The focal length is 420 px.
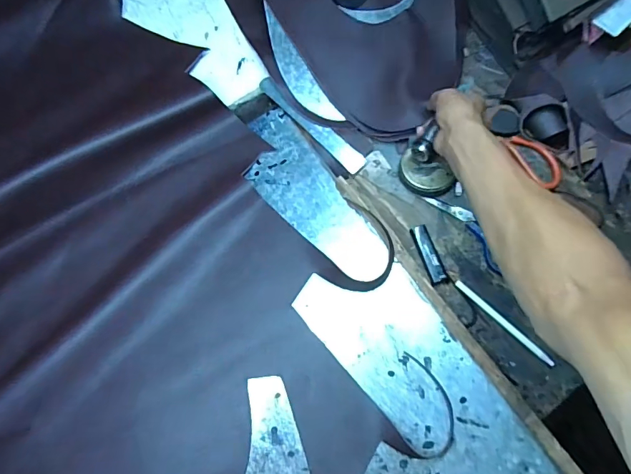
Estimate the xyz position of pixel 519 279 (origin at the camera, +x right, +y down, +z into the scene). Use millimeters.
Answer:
(181, 38, 371)

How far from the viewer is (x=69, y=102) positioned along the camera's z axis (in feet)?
2.058

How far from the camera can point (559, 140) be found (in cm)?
59.7

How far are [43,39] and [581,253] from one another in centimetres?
76.8

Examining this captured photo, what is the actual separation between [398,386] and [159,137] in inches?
17.92

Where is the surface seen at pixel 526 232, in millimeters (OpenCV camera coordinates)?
(190, -4, 375)

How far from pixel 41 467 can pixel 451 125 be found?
2.025 feet

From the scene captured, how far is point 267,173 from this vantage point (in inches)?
23.26

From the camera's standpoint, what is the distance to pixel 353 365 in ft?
1.622

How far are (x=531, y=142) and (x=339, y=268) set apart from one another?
330 millimetres

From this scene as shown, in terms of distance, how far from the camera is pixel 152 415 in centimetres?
50.1

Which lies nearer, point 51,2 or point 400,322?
point 400,322

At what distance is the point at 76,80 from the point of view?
0.634 metres

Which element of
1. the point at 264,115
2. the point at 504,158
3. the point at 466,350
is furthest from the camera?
the point at 264,115

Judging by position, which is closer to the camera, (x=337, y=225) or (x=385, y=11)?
(x=337, y=225)

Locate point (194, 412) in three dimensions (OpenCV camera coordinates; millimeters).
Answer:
(-145, 209, 498)

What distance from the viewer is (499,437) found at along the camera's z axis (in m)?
0.451

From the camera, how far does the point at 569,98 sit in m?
0.616

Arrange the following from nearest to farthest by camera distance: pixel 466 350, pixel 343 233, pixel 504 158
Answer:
pixel 504 158 → pixel 466 350 → pixel 343 233

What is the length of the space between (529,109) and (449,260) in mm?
240

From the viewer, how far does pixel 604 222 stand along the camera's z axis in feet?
1.774

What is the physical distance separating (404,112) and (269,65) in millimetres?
207

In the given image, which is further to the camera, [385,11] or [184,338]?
[385,11]
